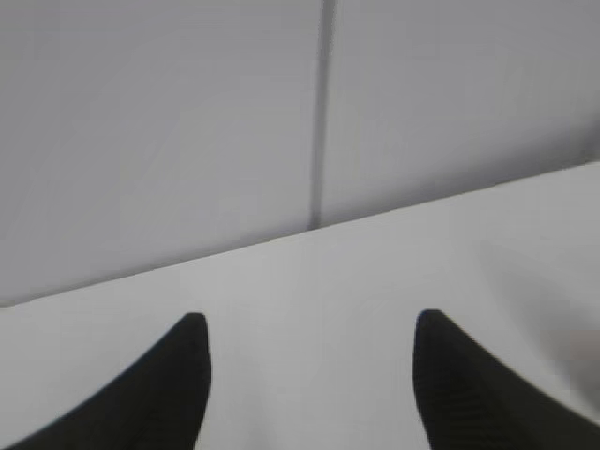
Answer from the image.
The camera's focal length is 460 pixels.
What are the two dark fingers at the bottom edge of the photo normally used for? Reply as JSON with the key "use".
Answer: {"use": "gripping and holding objects"}
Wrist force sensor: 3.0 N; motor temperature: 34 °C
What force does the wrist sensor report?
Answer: 3.0 N
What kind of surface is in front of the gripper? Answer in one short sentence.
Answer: It is a plain white, flat surface.
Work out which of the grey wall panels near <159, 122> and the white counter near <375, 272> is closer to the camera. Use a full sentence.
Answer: Of the grey wall panels near <159, 122> and the white counter near <375, 272>, nearest the camera position is the grey wall panels.
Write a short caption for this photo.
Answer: Dark gripper fingers over an empty white surface
